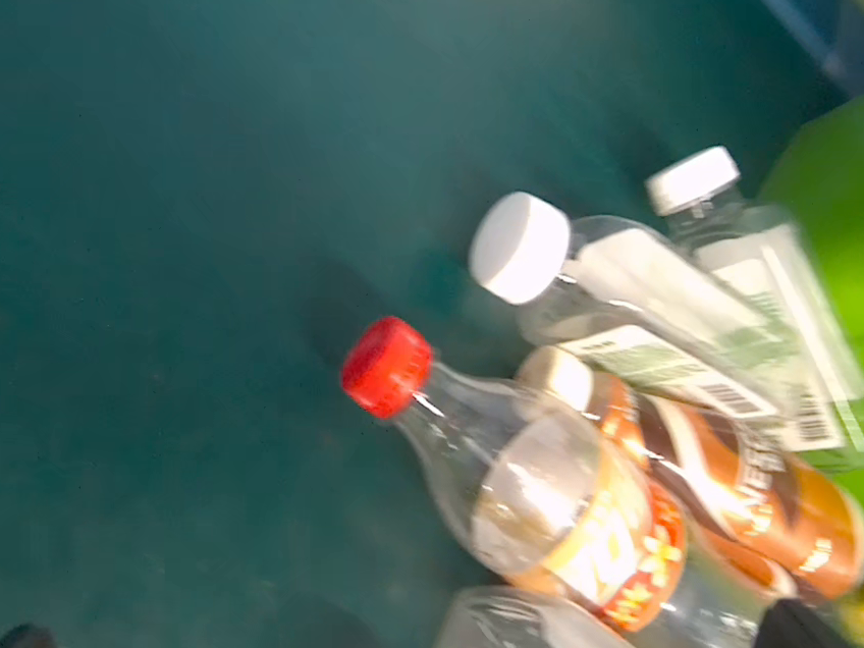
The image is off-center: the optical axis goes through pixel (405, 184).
Operator: Express the location of the white-capped bottle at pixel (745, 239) relative to the camera as a 3D vector in centimeters, with the axes being x right, y down, z forward.
Robot: 16.5, 0.0, 31.9
